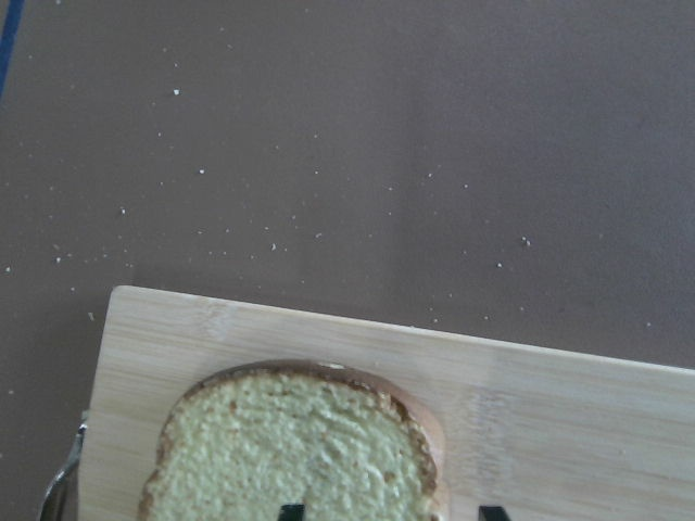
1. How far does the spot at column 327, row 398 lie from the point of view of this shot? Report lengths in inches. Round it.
7 in, roughly.
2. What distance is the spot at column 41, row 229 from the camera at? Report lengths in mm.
Its depth is about 253 mm.
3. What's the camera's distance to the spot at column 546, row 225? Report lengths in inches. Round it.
Maybe 8 in.
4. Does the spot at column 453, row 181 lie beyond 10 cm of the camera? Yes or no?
yes
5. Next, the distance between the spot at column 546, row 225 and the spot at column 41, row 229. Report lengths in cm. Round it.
That's roughly 24 cm.
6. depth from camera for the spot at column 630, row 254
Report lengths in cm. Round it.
The depth is 19 cm.
